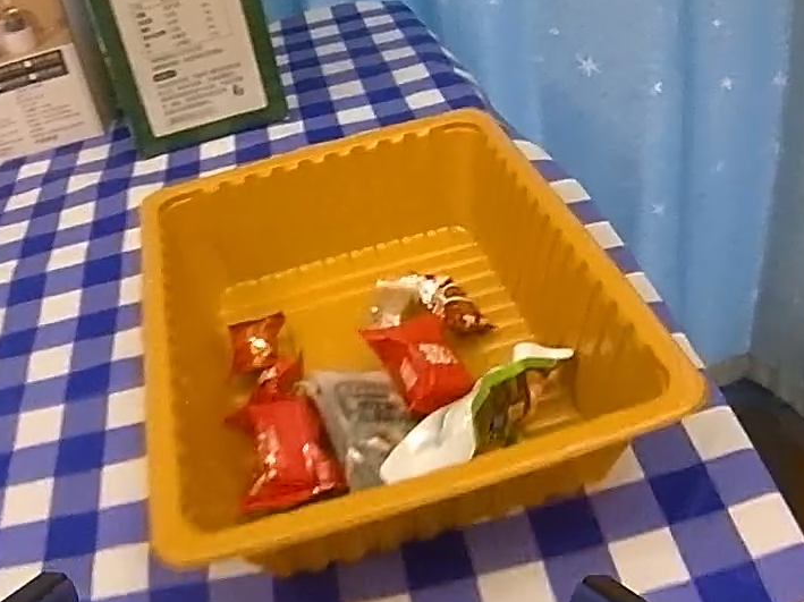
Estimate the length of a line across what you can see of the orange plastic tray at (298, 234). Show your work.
Actual span ~ 21.5 cm
Edges: (147, 405), (621, 271)
Span in the image = sqrt((621 - 147)**2 + (405 - 271)**2) = 493 px
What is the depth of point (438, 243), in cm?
50.9
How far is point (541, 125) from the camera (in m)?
0.99
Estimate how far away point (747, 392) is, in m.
1.32
